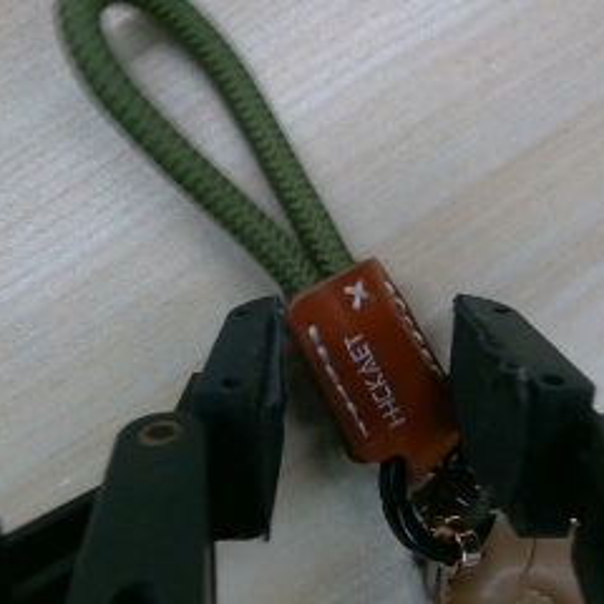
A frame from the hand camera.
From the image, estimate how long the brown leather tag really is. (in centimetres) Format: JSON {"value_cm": 3.7}
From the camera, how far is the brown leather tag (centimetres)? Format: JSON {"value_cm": 9.9}
